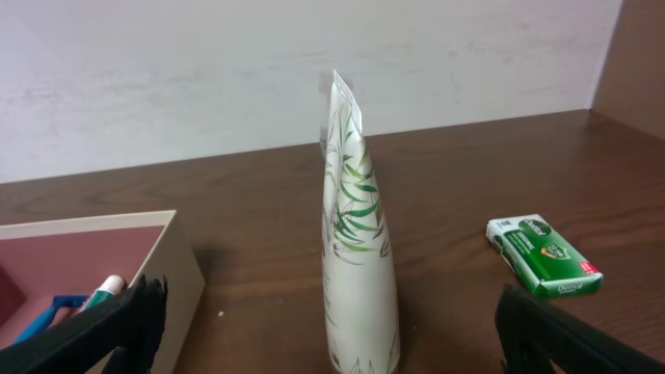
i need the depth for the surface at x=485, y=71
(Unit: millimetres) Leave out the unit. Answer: 564
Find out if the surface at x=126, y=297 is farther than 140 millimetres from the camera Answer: No.
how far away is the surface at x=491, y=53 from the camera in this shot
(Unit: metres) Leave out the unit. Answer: 0.550
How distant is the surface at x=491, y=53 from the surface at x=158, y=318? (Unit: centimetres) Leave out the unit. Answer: 61.0
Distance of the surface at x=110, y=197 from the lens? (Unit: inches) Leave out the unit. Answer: 20.2
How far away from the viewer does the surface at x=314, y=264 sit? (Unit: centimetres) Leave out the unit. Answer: 34.7
